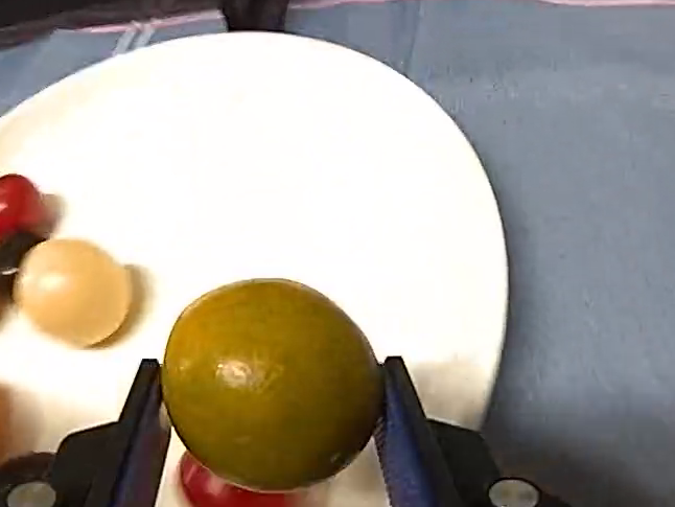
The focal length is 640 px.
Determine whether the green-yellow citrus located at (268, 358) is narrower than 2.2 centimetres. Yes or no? No.
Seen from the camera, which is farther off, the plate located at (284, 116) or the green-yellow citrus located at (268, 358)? The plate sits farther back.
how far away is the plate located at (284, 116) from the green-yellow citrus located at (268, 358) approx 6.4 inches
